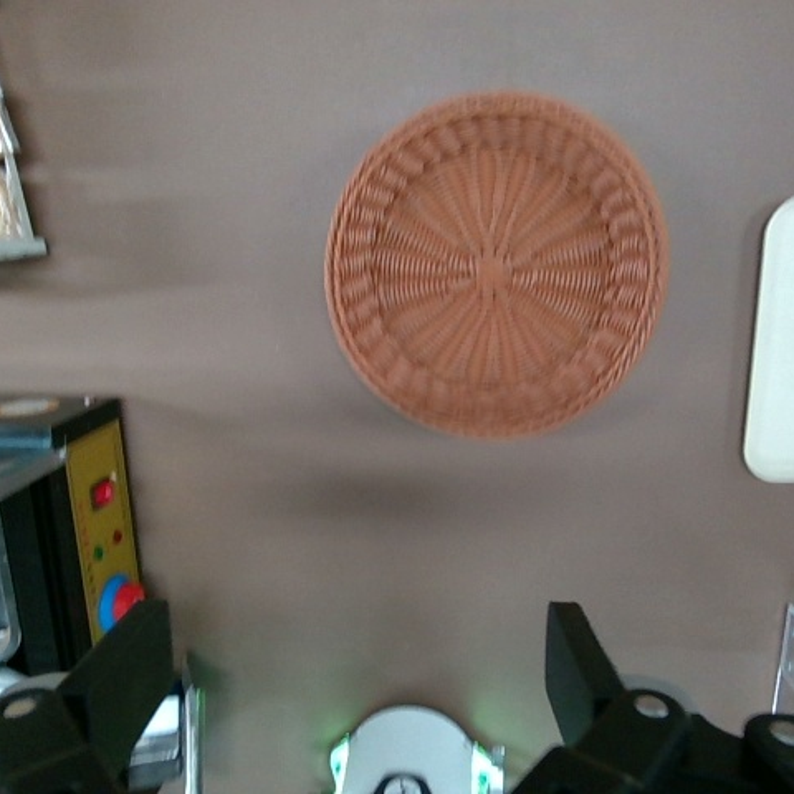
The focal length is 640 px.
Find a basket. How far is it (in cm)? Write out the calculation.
Location: (497, 248)
Opposite edges: (497, 93), (497, 437)
Size in pixels = 437 − 93 = 344 px
Physical size ≈ 29.2 cm
Distance = focal length × physical size / size in pixels = 640 × 29.2 / 344 = 54.3 cm
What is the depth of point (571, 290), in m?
0.591
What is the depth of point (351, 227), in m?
0.563
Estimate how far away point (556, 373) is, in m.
0.606
